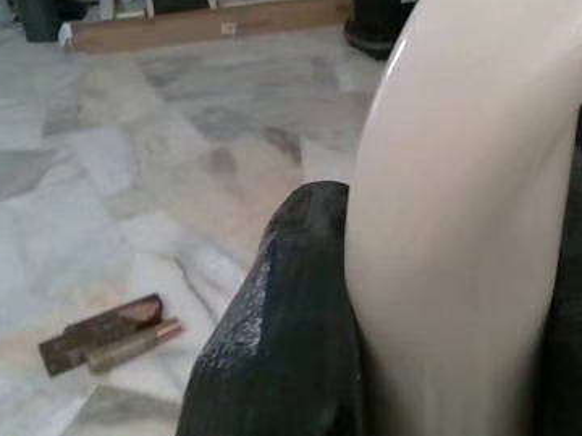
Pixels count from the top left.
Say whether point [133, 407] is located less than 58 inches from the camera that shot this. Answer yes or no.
yes
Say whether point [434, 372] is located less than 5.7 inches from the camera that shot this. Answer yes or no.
yes
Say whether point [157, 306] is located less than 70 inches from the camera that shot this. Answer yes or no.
yes
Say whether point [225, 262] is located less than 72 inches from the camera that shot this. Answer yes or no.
yes
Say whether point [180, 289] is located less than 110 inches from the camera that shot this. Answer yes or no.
yes
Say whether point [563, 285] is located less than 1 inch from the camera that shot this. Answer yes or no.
no
